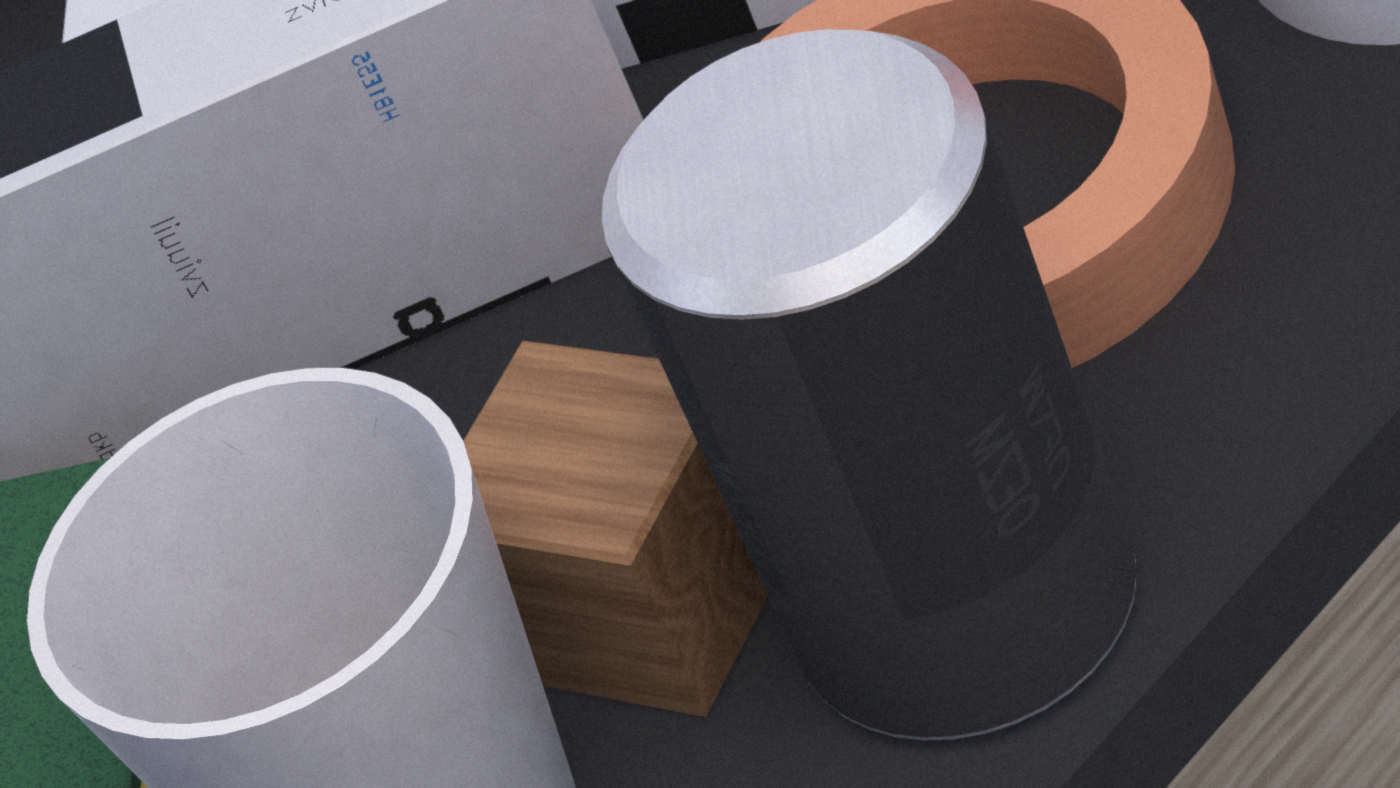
### What is the distance between the camera and point (888, 702)? Report lengths in cm.
About 64.4cm

### What is the distance between the camera and the can seen at (876, 378)? Report lengths in cm.
About 58.1cm

### What is the distance between the camera and point (979, 294)? Report lengths in cm.
About 58.4cm

### What is the distance between the camera and point (429, 619)? Report lengths in cm.
About 58.3cm

### What is the distance between the camera and the block seen at (612, 529)? Report lengths in cm.
About 64.7cm

### What is the distance between the camera and point (63, 274)? Report lengths in cm.
About 73.3cm

